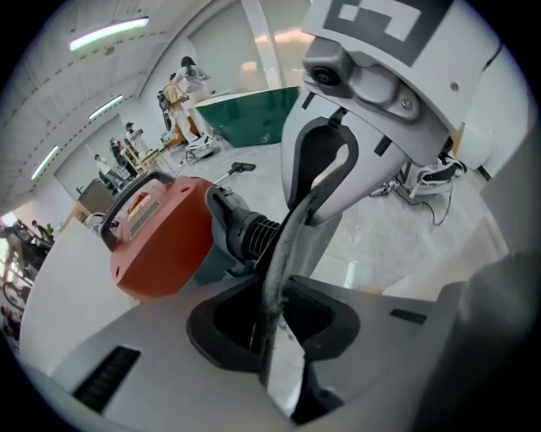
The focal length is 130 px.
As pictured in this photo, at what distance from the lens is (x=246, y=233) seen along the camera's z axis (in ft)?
0.389

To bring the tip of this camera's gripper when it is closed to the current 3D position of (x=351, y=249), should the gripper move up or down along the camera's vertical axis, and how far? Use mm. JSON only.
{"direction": "down", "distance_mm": 91}

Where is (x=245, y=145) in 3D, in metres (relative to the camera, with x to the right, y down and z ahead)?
(-0.279, -0.810, 1.392)

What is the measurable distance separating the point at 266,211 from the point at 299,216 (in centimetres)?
58.3

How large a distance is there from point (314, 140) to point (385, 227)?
0.629 meters

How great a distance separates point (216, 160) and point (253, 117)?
24.43 inches

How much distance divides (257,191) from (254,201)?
0.267 feet

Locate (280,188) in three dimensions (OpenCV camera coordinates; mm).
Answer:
(69, -158, 786)

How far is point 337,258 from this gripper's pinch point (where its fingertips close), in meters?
0.441

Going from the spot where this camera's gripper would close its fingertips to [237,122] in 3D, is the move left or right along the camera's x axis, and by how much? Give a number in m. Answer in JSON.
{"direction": "left", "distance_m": 0.330}

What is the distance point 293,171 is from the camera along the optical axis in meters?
0.102

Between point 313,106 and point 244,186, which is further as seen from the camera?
point 244,186

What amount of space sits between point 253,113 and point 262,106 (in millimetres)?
116

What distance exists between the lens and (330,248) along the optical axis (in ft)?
1.567

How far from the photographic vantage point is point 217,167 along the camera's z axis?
1.221 metres

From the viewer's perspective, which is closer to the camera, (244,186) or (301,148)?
(301,148)

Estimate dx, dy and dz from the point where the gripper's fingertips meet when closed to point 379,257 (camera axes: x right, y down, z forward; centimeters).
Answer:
(42.7, 12.2, 28.8)

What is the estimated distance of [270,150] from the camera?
118.1cm

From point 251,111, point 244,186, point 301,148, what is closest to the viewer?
point 301,148

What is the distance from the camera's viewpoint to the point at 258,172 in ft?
3.153

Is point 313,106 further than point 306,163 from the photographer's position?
No

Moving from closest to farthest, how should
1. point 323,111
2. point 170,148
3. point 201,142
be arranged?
1. point 323,111
2. point 201,142
3. point 170,148

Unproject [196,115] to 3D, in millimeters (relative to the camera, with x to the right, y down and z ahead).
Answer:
(-1660, -2264, 2252)

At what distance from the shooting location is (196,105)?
42.57 inches

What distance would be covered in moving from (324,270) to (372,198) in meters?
0.473

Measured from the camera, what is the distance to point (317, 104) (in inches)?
2.71

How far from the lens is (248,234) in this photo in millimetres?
118
